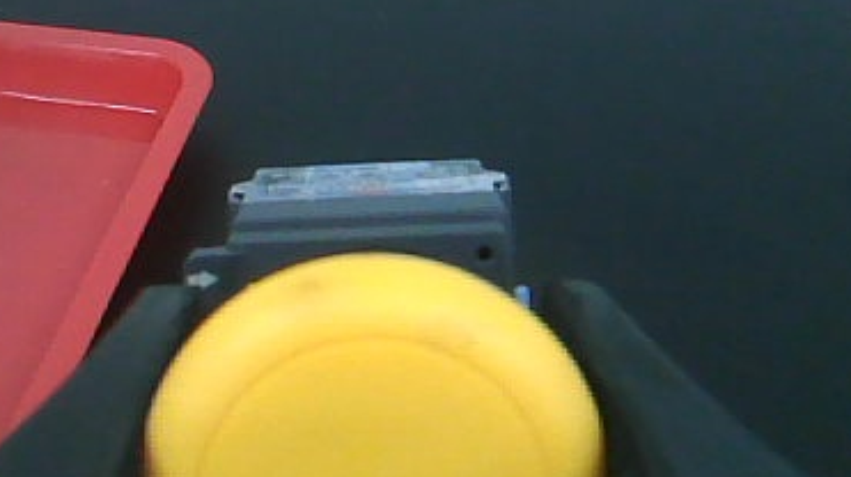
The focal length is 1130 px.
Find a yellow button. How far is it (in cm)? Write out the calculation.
Position in the image: (377, 441)
Endpoints: (145, 463), (602, 463)
Size in the image = 602 - 145 = 457 px
Physical size ~ 3.6 cm
Distance from the camera = focal length * physical size / size in the image = 1130 * 3.6 / 457 = 8.9 cm
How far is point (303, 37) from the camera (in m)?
0.624
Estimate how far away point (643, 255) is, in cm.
49.1
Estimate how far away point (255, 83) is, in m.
0.588
